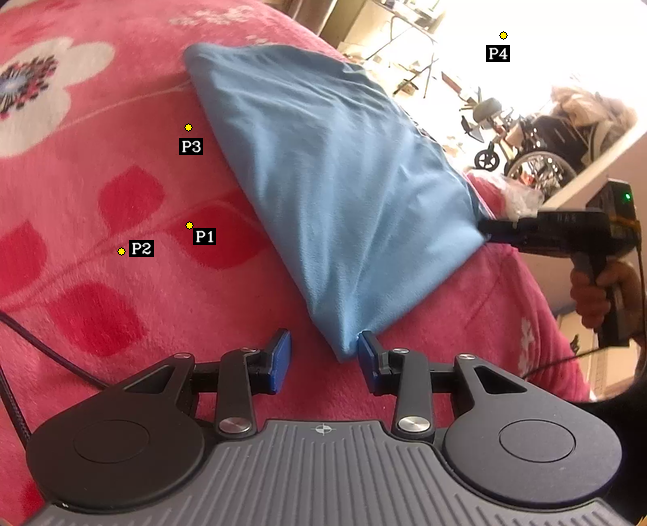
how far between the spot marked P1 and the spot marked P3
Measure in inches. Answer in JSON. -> {"estimate_in": 3.7}
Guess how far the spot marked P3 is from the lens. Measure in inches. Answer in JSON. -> {"estimate_in": 8.0}
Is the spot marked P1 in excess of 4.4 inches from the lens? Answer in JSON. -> {"estimate": true}
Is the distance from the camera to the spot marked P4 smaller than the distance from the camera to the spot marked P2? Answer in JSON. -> {"estimate": false}
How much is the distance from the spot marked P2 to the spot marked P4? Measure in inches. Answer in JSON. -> {"estimate_in": 120.0}
